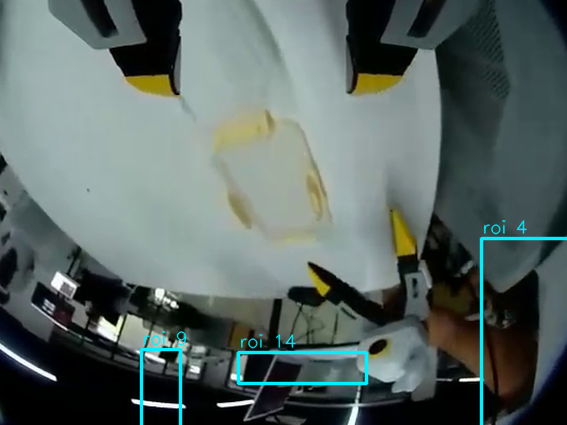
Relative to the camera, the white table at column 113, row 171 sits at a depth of 10.8 inches.
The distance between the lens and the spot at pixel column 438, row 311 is 8.0 inches.
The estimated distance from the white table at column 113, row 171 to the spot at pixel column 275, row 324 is 29.2 inches.
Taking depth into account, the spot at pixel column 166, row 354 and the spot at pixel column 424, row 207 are 193.0 inches apart.
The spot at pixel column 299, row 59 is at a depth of 5.9 inches.
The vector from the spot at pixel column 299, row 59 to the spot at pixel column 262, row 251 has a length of 12.5 inches.
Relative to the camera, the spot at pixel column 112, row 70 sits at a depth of 5.9 inches.
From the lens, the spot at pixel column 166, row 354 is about 129.4 inches away.
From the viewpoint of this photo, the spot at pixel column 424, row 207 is 10.4 inches away.
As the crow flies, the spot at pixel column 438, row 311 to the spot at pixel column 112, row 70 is 18.9 inches.
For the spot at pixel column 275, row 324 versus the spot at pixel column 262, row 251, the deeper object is the spot at pixel column 275, row 324.
